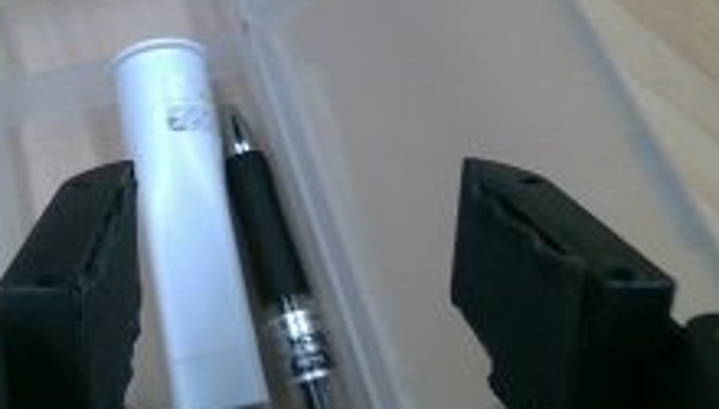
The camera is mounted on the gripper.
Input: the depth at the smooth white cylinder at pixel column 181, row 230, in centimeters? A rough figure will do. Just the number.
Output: 16
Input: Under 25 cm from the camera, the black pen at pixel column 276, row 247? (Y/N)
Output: Y
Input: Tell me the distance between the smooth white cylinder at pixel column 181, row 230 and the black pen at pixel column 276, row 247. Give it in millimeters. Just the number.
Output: 23
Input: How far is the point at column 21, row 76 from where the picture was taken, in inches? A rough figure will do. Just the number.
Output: 7
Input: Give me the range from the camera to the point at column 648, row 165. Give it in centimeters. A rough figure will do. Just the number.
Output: 20
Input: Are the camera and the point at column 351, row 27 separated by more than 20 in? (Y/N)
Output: N
